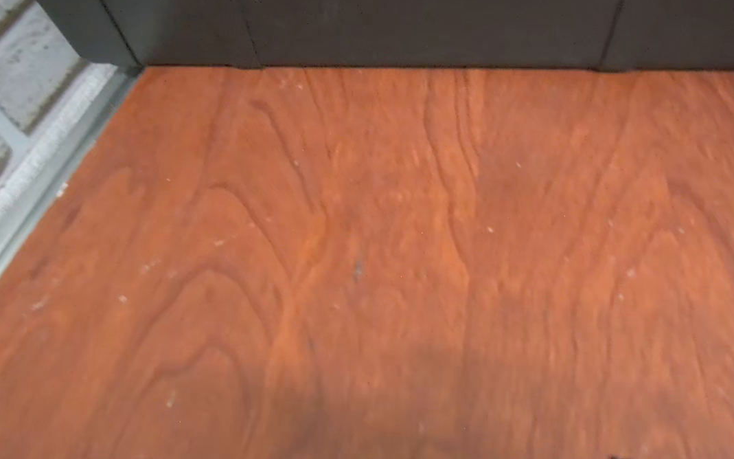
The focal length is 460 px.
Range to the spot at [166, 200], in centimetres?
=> Its depth is about 22.3cm.
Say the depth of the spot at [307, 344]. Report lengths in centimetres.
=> Somewhere near 17.3cm.
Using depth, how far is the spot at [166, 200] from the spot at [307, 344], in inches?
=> approx 4.1in
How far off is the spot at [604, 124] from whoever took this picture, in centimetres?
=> 21.2cm.
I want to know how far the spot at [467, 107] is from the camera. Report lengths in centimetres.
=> I'd say 22.9cm.
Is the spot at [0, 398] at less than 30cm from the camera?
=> Yep
